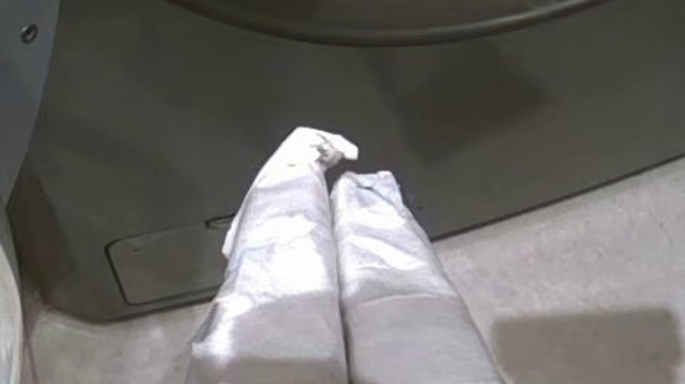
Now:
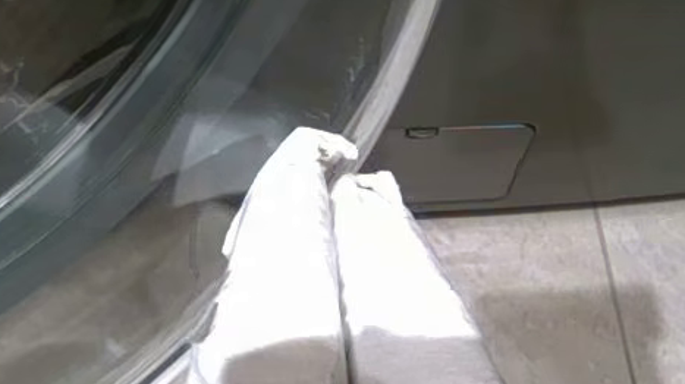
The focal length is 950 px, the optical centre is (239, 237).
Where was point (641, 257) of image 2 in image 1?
[480, 286]
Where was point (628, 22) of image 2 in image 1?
[396, 85]
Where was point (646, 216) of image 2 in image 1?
[475, 242]
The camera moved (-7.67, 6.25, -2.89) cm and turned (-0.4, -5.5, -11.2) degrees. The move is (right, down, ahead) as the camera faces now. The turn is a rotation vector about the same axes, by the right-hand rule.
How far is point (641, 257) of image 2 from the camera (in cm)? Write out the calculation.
In image 1: (480, 286)
Lens distortion: small
Corrected for the turn = (480, 286) rotated by (0.4, 5.5, 11.2) degrees = (565, 337)
Parallax in y = 337 - 257 = 80 px
Pixels from centre = 337 - 237 = 100 px
Depth = (focal length * move down - pixels from centre * move ahead) / parallax = (950 * 6.25 - 100 * (-2.89)) / 80 = (5937.5 - (-289)) / 80 = 6226.5 / 80 = 77.8 cm
